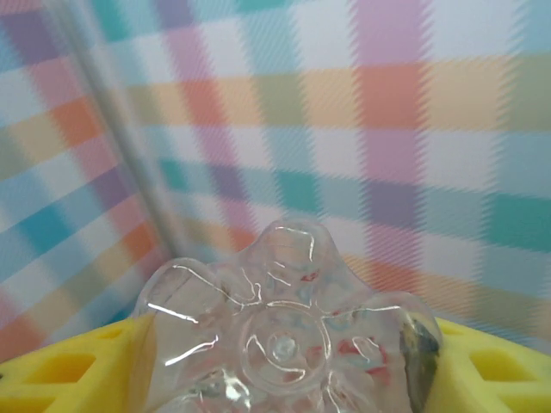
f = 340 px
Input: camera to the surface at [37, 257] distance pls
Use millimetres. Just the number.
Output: 724
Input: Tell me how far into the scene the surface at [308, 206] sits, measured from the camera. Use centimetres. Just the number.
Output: 65.0
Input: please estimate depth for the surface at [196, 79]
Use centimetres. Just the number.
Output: 62.1
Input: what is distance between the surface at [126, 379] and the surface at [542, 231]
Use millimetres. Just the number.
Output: 541
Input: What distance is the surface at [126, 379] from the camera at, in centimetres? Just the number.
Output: 7.7
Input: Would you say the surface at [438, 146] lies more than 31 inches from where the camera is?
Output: no
